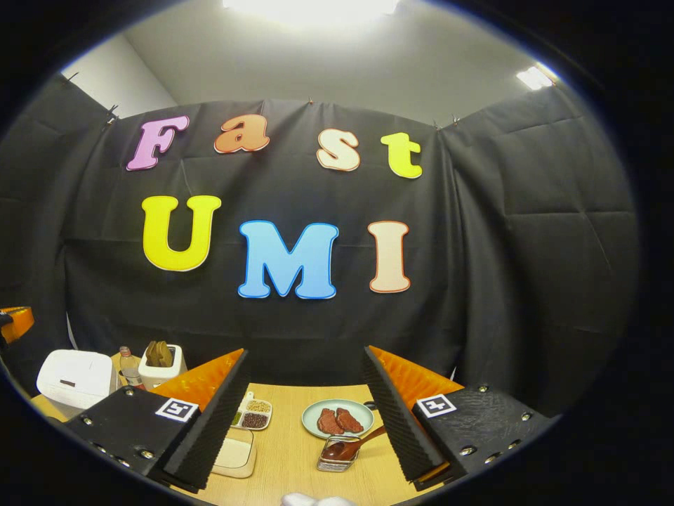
Input: How far do you reckon the point at (187, 280) is from the plate at pixel (310, 421)?
Output: Best guess: 0.658m.
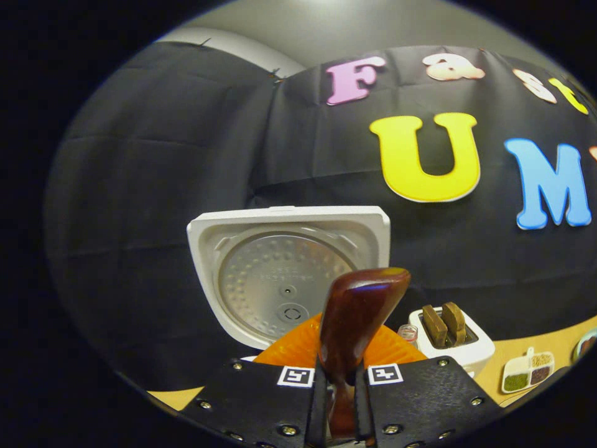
Input: How far do you reckon the white chopstick holder at pixel (467, 351) is from the open lid at pixel (287, 274)?
Output: Best guess: 0.281m.
